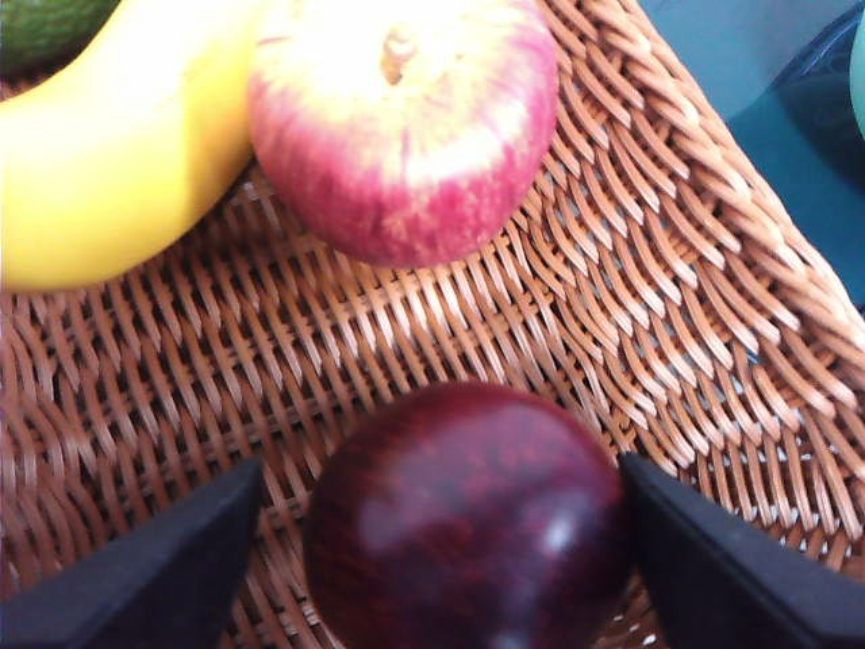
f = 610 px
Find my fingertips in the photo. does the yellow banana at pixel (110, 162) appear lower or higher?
Higher.
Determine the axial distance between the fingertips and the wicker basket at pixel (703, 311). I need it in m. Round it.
About 0.03 m.
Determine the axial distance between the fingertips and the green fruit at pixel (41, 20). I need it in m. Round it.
About 0.06 m.
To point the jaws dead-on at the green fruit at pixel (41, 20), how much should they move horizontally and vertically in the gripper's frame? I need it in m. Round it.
0.10 m left / 0.09 m up.
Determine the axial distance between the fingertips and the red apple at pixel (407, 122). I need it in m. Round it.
About 0.02 m.
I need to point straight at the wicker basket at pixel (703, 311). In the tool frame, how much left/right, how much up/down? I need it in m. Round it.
0.06 m right / 0.02 m up.
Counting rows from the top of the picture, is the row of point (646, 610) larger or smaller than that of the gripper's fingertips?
Larger.
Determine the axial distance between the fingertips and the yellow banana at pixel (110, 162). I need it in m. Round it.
About 0.02 m.
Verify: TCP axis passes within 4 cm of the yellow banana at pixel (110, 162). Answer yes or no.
No.
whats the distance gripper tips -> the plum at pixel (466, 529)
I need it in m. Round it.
About 0.02 m.
